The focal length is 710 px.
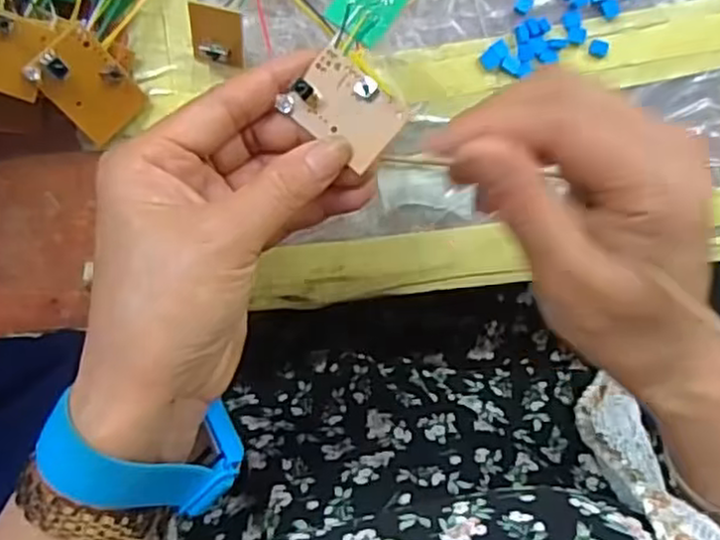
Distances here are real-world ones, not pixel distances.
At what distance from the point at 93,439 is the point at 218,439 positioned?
54mm

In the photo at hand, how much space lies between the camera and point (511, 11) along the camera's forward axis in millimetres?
328

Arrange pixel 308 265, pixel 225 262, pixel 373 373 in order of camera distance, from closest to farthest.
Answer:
1. pixel 225 262
2. pixel 308 265
3. pixel 373 373

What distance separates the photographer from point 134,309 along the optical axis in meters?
0.23

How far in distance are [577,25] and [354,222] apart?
14.1cm

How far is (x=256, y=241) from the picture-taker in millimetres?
235

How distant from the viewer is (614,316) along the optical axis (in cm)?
22.5

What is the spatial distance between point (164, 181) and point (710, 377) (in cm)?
19.9

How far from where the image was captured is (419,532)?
246mm

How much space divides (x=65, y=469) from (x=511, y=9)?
267 mm

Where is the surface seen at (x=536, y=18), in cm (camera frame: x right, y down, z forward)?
(8.3, -11.8, 32.5)

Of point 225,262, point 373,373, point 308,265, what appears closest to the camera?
point 225,262

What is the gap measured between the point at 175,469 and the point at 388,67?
7.56 inches

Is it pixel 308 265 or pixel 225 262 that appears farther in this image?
pixel 308 265

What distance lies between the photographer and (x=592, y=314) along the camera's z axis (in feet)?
0.74

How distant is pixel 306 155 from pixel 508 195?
7.7 cm

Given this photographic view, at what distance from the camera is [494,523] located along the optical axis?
0.25 meters

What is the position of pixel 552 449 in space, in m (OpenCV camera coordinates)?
(0.099, 0.090, 0.368)

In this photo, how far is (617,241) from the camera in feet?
0.69

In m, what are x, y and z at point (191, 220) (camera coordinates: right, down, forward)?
(-0.054, -0.016, 0.229)

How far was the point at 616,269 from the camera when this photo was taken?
0.21m
